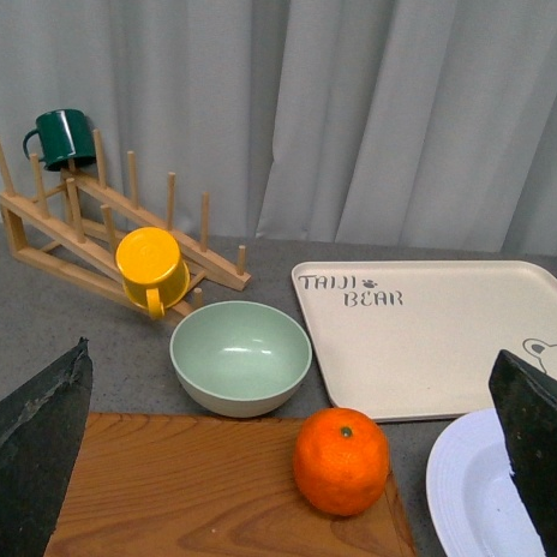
What's the minimum gripper opening that fits around the orange, in centimetres?
=> ~7.2 cm.
How much distance separates the camera from the orange, in centimetres?
=> ~34.1 cm.
